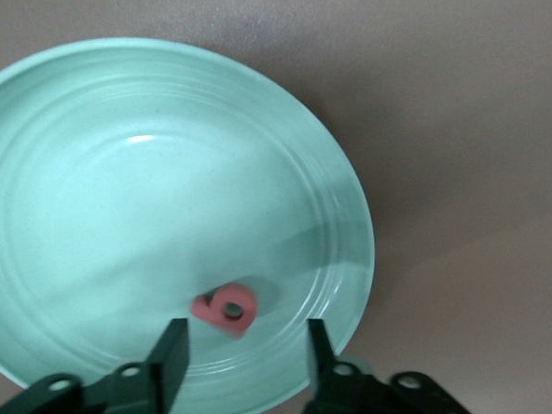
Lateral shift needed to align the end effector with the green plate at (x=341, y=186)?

right by 1.6 in

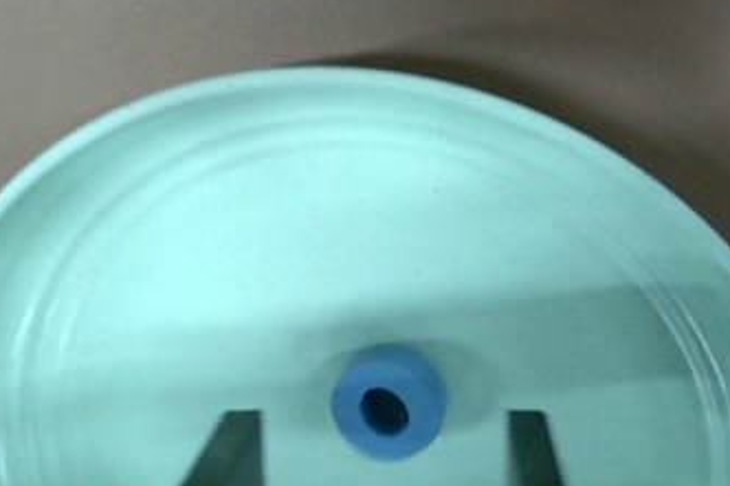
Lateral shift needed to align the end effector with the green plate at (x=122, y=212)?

left by 2.2 in

